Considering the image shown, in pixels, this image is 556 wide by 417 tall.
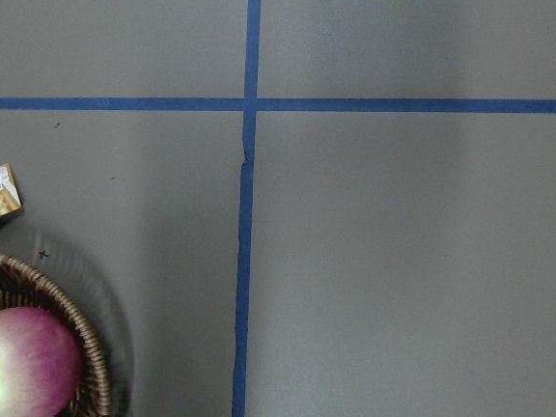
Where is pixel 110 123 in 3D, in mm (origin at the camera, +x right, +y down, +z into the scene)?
(-135, -69, 360)

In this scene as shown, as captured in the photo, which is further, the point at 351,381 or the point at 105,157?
the point at 105,157

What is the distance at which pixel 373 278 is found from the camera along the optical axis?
336 millimetres

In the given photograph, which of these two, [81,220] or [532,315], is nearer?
[532,315]

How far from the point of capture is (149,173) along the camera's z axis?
1.167 feet

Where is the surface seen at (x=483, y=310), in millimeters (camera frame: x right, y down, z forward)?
(150, 75, 328)

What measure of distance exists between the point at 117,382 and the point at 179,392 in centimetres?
5.1

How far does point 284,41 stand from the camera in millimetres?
347

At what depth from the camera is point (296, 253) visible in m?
0.34

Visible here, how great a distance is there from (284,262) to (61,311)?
0.553 feet

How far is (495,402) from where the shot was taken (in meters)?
0.33

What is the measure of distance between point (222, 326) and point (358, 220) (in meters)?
0.13

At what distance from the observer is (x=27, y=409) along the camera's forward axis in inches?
11.11

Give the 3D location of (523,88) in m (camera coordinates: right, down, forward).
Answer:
(0.180, -0.088, 0.328)

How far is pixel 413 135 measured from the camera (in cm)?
33.6

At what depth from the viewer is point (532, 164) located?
12.86 inches

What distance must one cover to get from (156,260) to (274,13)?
215 millimetres

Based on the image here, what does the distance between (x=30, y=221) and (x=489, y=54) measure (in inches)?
15.05

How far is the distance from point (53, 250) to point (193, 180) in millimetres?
129

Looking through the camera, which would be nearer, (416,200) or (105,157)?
(416,200)

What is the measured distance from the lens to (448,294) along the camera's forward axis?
1.085 ft
